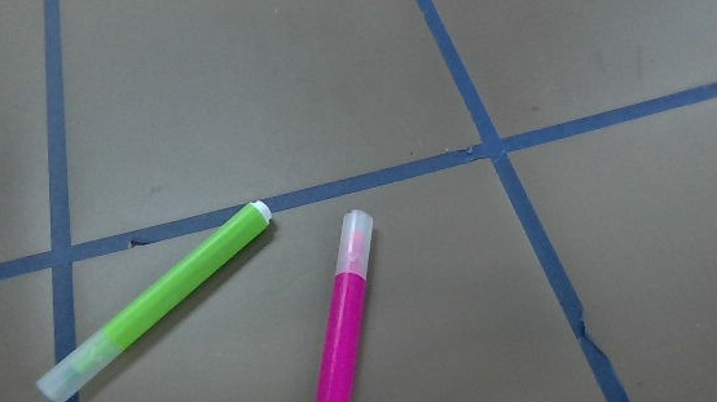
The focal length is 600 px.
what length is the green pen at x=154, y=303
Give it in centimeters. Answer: 13.2
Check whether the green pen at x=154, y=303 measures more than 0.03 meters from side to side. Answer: No
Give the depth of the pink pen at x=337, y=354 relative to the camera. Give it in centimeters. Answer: 27.4
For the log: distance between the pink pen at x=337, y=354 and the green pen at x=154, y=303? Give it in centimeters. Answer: 9.1
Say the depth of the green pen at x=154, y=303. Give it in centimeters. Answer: 28.6
